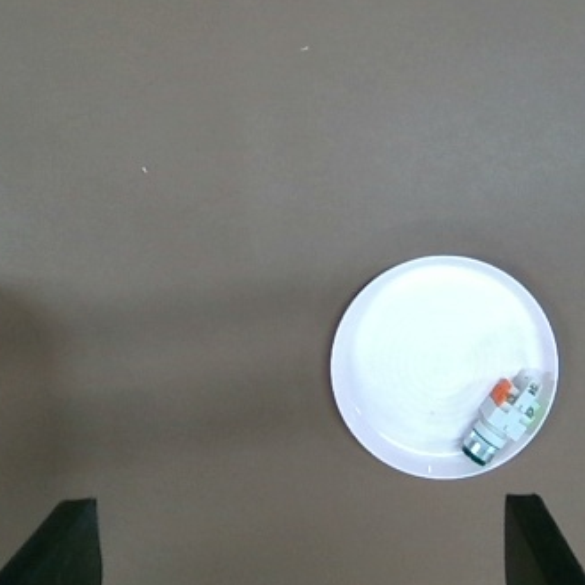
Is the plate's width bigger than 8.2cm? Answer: Yes
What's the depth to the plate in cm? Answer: 57.0
